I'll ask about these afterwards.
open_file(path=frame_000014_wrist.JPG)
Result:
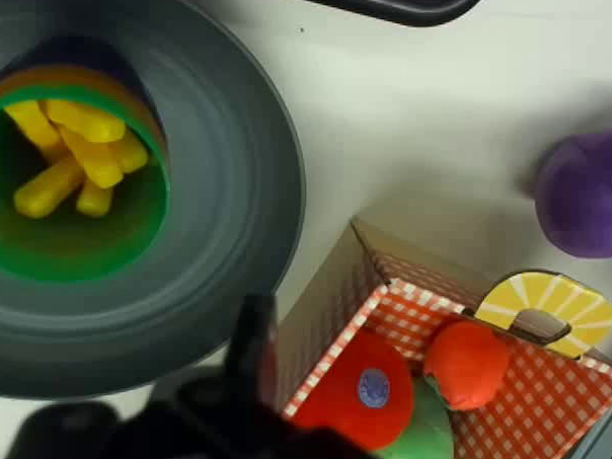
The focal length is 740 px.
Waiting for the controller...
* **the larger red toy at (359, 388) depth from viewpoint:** 41.9 centimetres
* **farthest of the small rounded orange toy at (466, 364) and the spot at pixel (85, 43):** the small rounded orange toy at (466, 364)
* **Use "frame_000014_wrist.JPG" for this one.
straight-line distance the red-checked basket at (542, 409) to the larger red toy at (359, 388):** 12.2 centimetres
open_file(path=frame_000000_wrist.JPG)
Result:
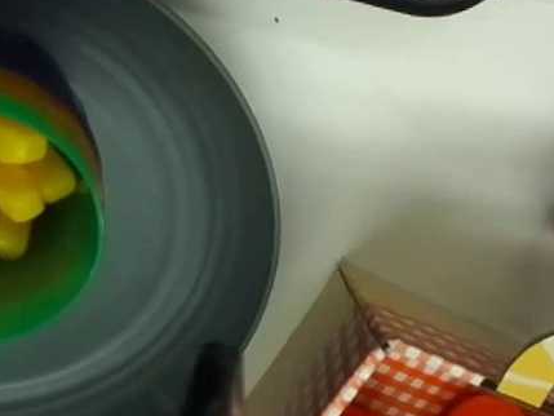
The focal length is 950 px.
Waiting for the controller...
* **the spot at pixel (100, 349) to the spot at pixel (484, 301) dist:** 18.7 centimetres
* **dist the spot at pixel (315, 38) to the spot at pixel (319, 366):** 13.4 centimetres
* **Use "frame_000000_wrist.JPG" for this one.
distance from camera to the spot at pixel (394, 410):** 47.5 centimetres
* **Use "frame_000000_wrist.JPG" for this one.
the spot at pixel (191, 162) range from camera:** 39.4 centimetres
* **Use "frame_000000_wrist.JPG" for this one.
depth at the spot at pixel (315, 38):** 38.6 centimetres
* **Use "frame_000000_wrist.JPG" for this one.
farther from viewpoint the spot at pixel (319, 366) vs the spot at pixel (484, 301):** the spot at pixel (484, 301)
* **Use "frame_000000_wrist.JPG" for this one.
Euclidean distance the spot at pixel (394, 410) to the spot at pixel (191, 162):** 17.4 centimetres
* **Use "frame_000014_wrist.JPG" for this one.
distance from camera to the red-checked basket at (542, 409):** 45.2 centimetres
